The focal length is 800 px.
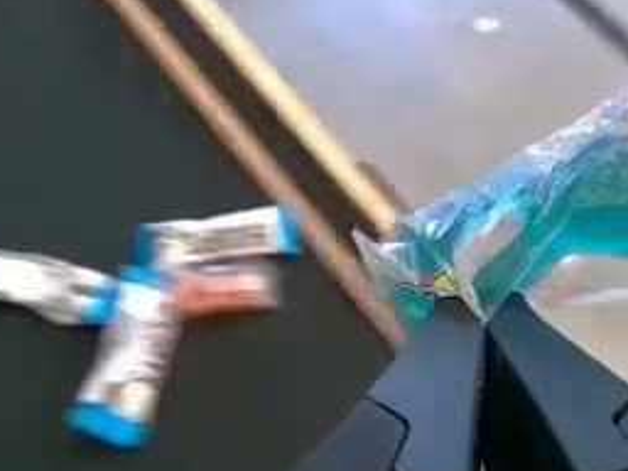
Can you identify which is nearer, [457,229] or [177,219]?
[457,229]

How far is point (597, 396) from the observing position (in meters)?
0.072

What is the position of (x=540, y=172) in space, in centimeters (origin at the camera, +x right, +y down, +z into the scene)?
(3.2, -0.9, 10.9)

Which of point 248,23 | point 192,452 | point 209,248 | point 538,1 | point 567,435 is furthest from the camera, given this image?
point 538,1

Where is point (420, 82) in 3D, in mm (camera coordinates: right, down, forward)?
(242, -344, 1747)

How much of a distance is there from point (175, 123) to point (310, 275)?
139 mm

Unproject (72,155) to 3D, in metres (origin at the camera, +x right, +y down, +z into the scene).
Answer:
(-0.147, -0.050, 0.508)

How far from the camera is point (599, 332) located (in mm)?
1473

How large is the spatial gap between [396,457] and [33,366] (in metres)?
0.409

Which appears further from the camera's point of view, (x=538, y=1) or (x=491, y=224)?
(x=538, y=1)

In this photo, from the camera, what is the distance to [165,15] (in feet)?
1.864

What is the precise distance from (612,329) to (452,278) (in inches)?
58.65

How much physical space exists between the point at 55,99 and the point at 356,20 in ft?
4.553

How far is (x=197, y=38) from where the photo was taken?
0.558 m

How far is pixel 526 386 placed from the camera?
76 millimetres

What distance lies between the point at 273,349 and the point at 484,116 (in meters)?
1.362

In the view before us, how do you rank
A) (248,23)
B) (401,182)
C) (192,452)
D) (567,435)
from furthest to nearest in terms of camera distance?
(248,23) → (401,182) → (192,452) → (567,435)

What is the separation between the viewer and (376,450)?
0.064 meters

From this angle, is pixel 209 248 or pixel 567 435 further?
pixel 209 248

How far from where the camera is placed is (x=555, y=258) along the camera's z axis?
0.111 m

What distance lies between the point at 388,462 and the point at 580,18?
2.060m

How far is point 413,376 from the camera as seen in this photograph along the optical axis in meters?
0.078

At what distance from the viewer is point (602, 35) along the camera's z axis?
1.903 metres
